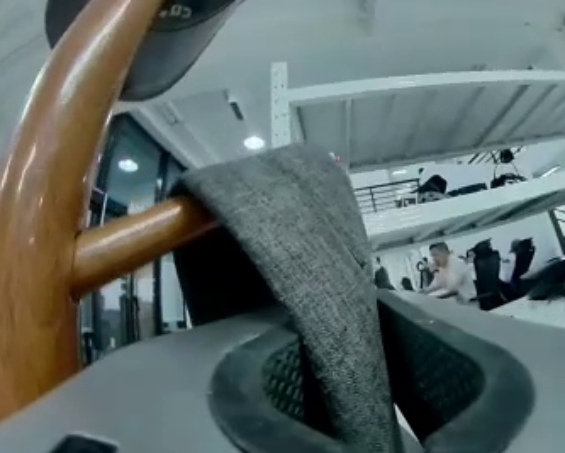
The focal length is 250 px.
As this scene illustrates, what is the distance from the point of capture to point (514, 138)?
3.199ft

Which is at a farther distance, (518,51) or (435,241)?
(518,51)

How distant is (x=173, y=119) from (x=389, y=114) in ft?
16.032

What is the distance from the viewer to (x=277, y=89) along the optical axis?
71.0 centimetres

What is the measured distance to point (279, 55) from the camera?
1.615 meters

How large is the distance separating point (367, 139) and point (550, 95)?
904 mm

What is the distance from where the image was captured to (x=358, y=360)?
87 millimetres

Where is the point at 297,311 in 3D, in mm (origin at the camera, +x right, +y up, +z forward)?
(4, -28, 87)

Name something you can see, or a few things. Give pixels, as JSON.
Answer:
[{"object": "peg", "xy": [143, 236]}]

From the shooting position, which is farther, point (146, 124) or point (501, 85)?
point (146, 124)

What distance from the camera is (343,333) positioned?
0.088 meters

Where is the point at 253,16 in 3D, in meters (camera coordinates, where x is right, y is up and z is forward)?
(-0.268, 1.300, 1.329)

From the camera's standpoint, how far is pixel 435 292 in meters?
2.175

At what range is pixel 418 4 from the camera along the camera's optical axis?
1113 mm

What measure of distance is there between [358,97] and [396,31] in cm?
132.1

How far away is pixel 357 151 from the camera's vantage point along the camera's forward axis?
107.4 cm

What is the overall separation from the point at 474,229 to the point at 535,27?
79.15 inches

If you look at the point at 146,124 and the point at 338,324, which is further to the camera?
the point at 146,124
